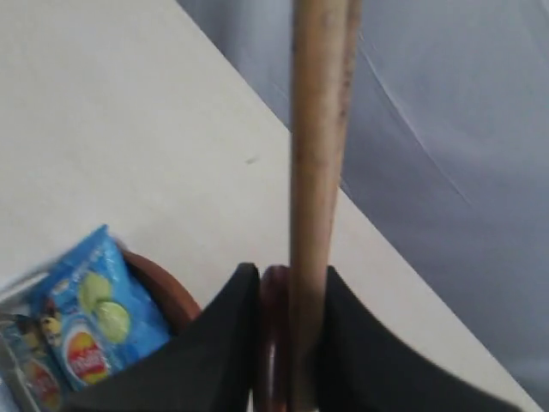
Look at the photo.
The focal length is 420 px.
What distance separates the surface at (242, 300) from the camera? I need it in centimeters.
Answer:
Around 9.3 cm.
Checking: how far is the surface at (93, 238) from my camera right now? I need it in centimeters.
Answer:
Around 26.3 cm.
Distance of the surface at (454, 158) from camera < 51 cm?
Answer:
No.
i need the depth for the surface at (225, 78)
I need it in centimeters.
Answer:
Around 50.9 cm.
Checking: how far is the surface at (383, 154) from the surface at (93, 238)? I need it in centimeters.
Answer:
Around 58.7 cm.
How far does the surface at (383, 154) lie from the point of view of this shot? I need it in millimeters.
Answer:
Around 755 mm.
